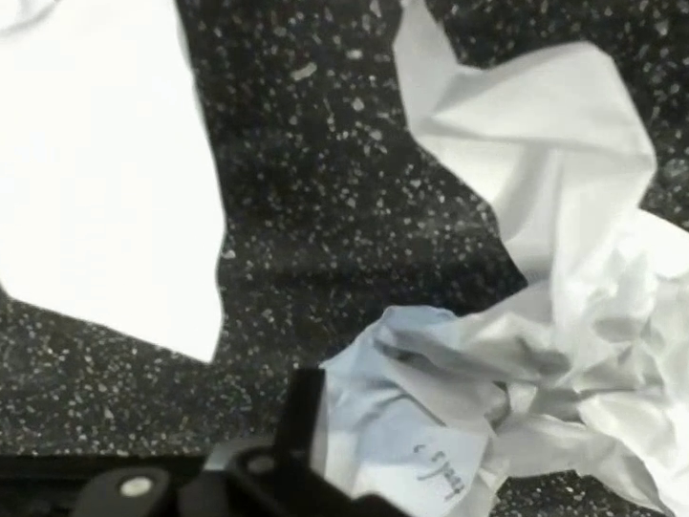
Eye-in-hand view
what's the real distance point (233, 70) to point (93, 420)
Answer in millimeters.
Best guess: 143 millimeters.
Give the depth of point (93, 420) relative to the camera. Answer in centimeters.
About 25.2 centimeters.
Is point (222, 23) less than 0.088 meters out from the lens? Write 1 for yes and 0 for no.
0
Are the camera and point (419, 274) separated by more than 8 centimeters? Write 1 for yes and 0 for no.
1
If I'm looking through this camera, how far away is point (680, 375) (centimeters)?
18.2 centimeters or so.
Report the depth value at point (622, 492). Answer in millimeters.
Point (622, 492) sits about 193 millimeters away.
